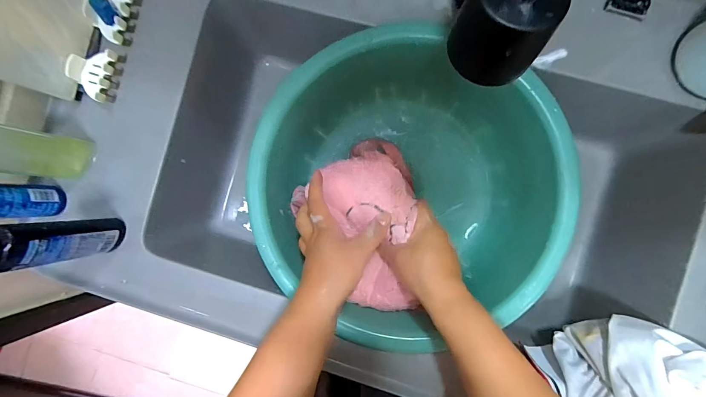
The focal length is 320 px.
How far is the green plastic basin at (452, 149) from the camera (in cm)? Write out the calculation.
Edges: (245, 187), (581, 187)
True size ≈ 44.4 cm
Size in the image = 581 - 245 = 336 px
Depth = focal length * true size / size in the image = 320 * 44.4 / 336 = 42.3 cm
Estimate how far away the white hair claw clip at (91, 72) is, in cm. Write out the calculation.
Edges: (64, 72), (122, 72)
True size ≈ 6.7 cm
Size in the image = 122 - 64 = 58 px
Depth = focal length * true size / size in the image = 320 * 6.7 / 58 = 37.0 cm
